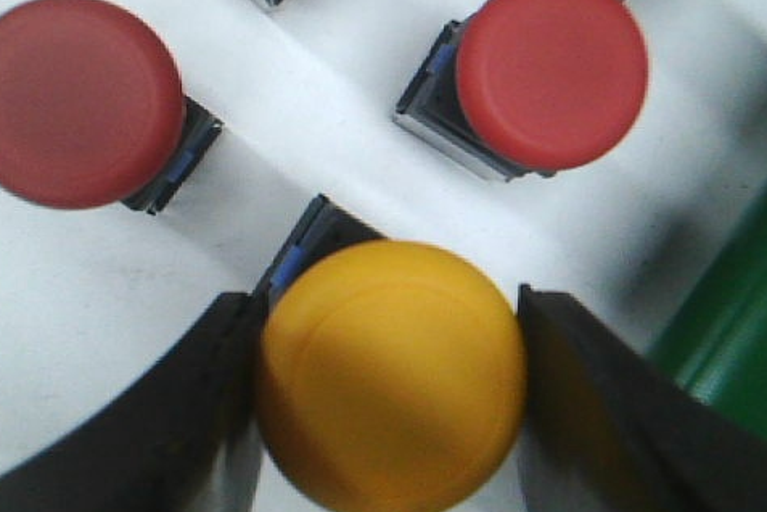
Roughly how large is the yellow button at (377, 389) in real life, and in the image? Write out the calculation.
True size: about 3.9 cm
Edge pixels: (329, 510), (436, 246)
Size in the image = sqrt((436 - 329)^2 + (510 - 246)^2) = 285 px
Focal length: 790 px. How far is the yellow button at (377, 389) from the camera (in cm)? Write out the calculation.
Depth = focal length * true size / size in the image = 790 * 3.9 / 285 = 10.8 cm
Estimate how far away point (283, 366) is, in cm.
10.8
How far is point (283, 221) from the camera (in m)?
0.219
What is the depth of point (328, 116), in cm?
22.1
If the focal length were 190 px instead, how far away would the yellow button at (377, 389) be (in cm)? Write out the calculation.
Depth = focal length * true size / size in the image = 190 * 3.9 / 285 = 2.6 cm
